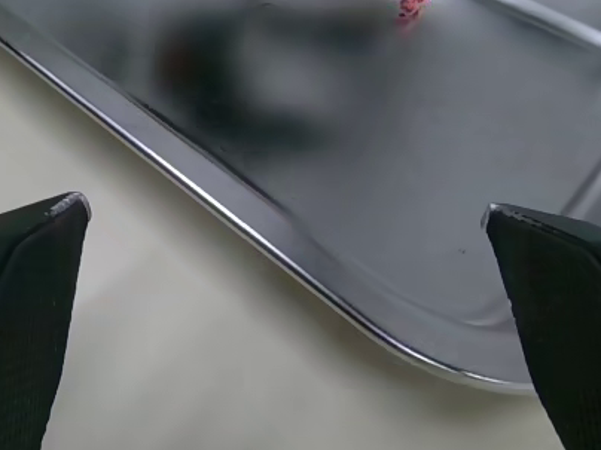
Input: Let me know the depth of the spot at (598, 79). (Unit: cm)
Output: 22.9
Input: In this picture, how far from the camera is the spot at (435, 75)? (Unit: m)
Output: 0.218
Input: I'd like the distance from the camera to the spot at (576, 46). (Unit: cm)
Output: 24.1
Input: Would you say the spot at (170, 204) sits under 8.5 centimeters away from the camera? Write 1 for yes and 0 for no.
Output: 0
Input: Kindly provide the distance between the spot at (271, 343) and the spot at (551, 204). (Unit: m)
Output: 0.099
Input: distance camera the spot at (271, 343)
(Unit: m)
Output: 0.144
